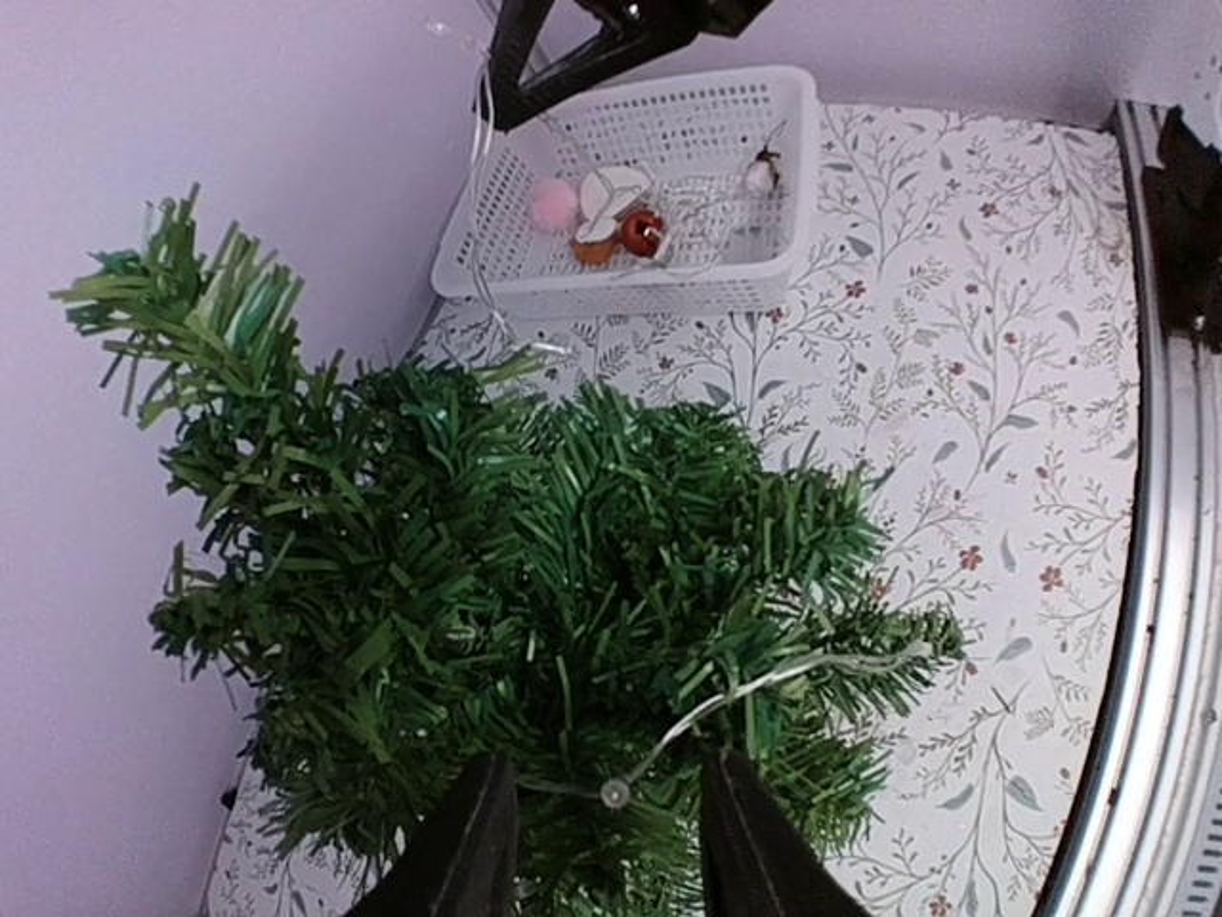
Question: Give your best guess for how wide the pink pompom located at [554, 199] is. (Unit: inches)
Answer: 2.1

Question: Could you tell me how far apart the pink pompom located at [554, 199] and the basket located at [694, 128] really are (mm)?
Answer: 166

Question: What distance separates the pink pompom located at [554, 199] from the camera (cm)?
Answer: 66.1

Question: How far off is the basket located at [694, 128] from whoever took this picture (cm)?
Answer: 61.5

